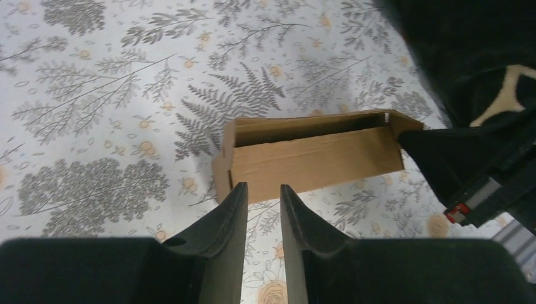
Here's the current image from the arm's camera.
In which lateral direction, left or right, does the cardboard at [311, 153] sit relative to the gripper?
right

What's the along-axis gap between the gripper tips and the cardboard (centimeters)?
7.8

